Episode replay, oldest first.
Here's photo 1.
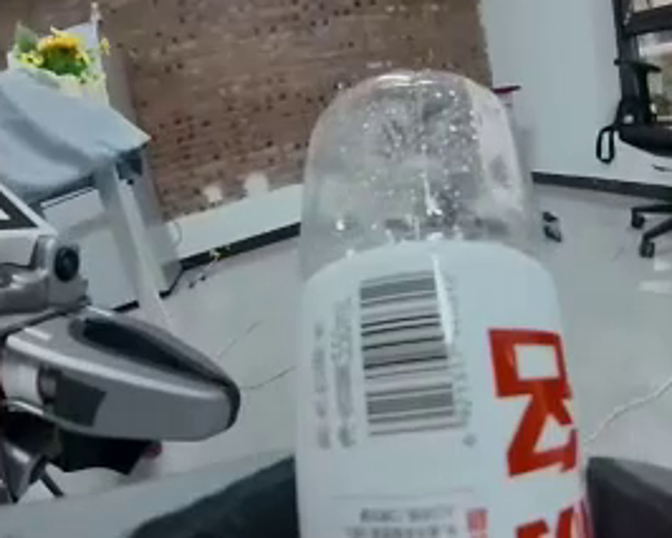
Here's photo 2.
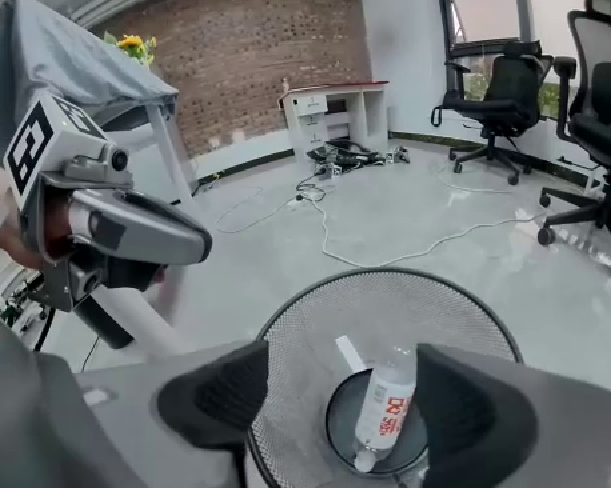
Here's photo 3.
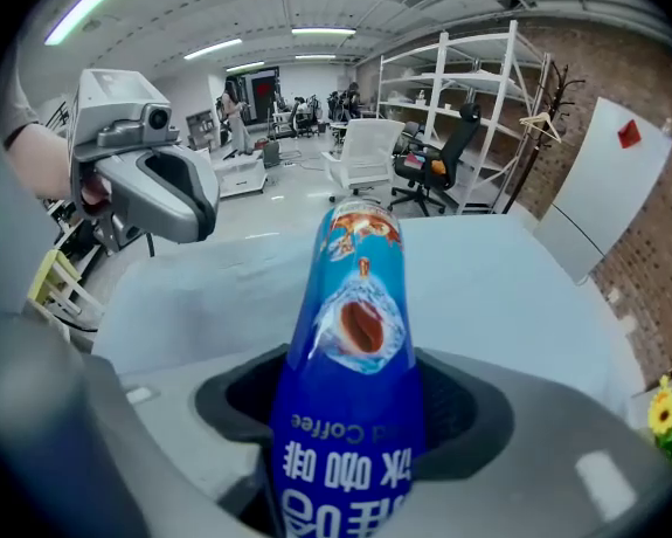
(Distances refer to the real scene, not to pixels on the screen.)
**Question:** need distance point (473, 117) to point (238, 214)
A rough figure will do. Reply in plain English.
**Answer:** It's about 8 feet.

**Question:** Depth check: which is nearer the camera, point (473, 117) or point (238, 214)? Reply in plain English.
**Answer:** Point (473, 117).

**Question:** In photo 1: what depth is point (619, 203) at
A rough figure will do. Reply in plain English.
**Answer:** Around 6 feet.

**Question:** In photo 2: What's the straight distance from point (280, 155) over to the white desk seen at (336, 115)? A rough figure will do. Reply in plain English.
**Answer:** Roughly 3 feet in a straight line.

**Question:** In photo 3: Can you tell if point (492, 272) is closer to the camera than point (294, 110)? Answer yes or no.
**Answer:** yes

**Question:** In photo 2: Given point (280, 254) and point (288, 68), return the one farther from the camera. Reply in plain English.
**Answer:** point (288, 68)

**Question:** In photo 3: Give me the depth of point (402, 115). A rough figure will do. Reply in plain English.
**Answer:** Maybe 8 feet.

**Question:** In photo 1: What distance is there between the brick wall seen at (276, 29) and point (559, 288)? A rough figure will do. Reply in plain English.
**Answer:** ~8 feet

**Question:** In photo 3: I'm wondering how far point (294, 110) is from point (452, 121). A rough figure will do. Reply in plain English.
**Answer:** Around 9 feet, point to point.

